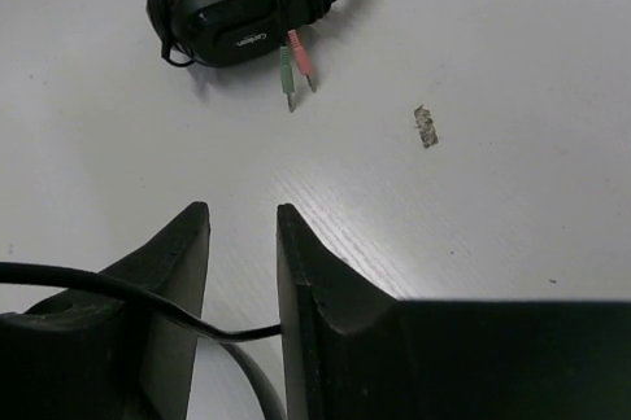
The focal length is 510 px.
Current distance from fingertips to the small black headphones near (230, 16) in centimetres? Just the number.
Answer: 24
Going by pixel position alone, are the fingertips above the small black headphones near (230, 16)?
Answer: no
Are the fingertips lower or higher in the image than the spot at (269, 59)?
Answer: lower
